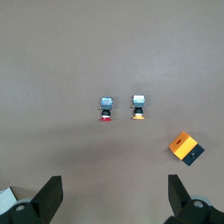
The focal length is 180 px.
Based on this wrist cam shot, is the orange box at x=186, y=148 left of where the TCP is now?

no

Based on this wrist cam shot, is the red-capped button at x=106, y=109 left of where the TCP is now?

yes

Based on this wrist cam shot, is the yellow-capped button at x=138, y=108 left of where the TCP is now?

no

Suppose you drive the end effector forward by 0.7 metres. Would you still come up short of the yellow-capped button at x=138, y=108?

no

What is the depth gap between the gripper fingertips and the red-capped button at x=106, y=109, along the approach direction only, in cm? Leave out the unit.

42.9

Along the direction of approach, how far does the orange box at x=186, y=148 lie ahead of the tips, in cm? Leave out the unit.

37.0

